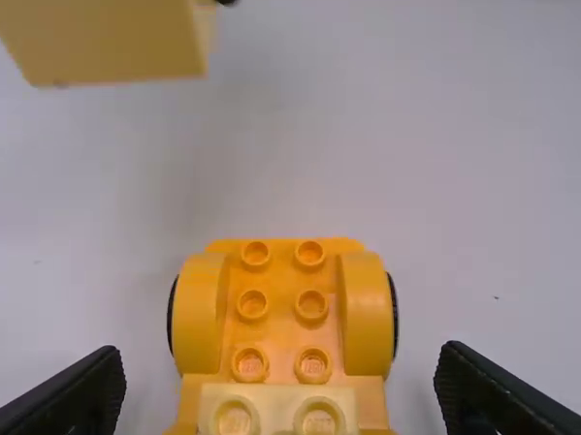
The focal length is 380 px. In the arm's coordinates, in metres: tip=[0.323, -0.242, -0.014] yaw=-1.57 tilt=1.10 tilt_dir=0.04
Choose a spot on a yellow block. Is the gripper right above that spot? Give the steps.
Yellow block: at (64, 37)
Where the gripper would land: (280, 364)
Offset right in the picture ≈ -0.026 m
Offset up in the picture ≈ 0.027 m
Picture right, in the arm's axes = (cos(yaw), sin(yaw)) = (cos(-1.57), sin(-1.57)) = (0.001, -1.000)
Picture up, in the arm's axes = (-sin(yaw), cos(yaw)) = (1.000, 0.001)
Move = offset right × picture right + offset up × picture up = -0.026 × (0.001, -1.000) + 0.027 × (1.000, 0.001) = (0.027, 0.026) m
Goal = tip + move = (0.323, -0.242) + (0.027, 0.026) = (0.350, -0.216) m
Length of the move = √(0.027² + 0.026²) = 0.037 m
Lined up (within 0.02 m)? 0.037 ≥ 0.02, so no
